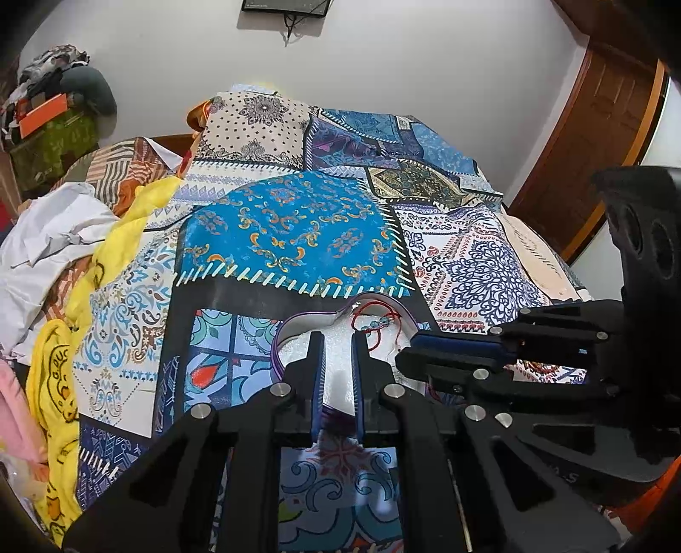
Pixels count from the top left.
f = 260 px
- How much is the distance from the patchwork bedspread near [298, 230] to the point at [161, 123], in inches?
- 56.6 in
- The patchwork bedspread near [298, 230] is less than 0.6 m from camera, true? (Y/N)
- Y
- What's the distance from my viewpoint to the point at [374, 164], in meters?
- 0.458 m
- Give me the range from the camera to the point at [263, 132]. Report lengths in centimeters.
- 44.8 cm
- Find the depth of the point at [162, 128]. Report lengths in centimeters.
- 102.8 cm
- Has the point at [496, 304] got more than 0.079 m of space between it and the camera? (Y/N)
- Y
